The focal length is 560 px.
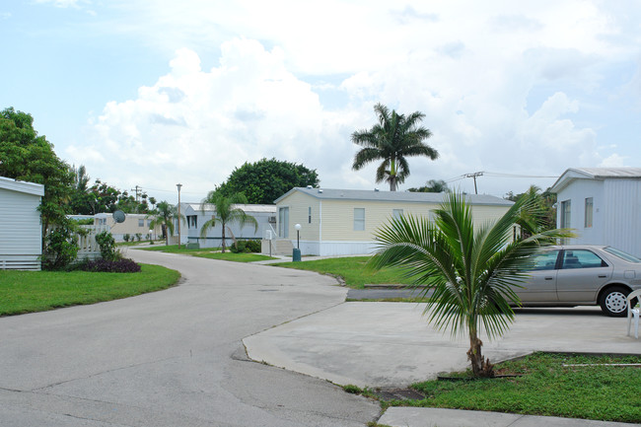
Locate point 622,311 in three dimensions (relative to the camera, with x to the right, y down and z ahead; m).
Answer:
(5.78, 1.87, 10.74)

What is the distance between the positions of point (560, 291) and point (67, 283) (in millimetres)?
13554

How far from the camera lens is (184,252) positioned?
135 ft

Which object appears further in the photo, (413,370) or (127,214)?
(127,214)

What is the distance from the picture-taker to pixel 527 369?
22.8 ft

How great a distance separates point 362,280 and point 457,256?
42.5 ft

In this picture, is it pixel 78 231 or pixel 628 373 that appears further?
pixel 78 231

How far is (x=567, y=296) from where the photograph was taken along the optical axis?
441 inches

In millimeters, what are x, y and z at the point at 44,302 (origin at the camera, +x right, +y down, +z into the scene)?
(-6538, 2105, 13328)

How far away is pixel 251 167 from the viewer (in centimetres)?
6397

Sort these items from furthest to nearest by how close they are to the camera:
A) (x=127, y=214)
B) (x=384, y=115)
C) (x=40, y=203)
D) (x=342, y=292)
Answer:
1. (x=127, y=214)
2. (x=384, y=115)
3. (x=40, y=203)
4. (x=342, y=292)

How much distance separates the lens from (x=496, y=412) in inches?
215

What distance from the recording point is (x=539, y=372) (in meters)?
6.71

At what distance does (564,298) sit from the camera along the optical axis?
1122 centimetres

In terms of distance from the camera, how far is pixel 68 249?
20.8 meters

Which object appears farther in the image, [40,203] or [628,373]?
[40,203]

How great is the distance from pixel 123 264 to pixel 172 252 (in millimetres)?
20768

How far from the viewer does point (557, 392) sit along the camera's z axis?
583 cm

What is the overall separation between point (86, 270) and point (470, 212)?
57.8 ft

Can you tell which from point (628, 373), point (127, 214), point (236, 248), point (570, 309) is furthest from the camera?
point (127, 214)

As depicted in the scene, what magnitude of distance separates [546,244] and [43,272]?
17.7m

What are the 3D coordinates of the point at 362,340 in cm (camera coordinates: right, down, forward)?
(69, 210, 927)

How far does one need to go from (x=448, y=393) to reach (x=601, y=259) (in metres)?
6.55
